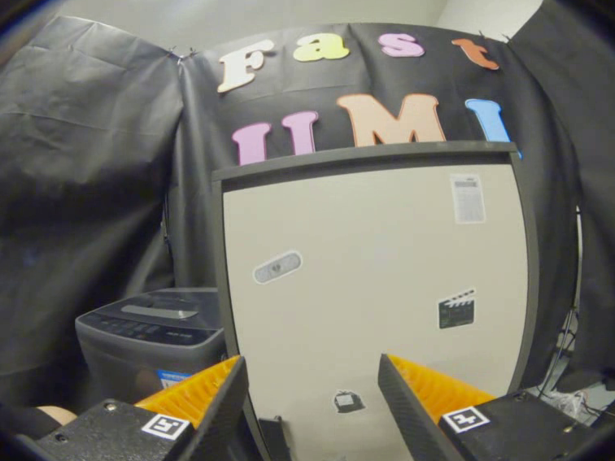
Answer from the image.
Of pixel [366, 350] and pixel [247, 284], the lower depth value goes to pixel [366, 350].
Pixel [507, 244] appears at a camera distance of 9.0 in.
The camera is separated from the beige cabinet located at [375, 272] by 10.0 in.
For pixel [263, 78] versus pixel [466, 350], the deeper object is pixel [263, 78].
The grey washing machine located at [151, 345] has a depth from the camera of 11.1 in.
The camera is separated from pixel [304, 255] by 10.8 in.
Measured from the camera, pixel [354, 244] is 10.5 in away.
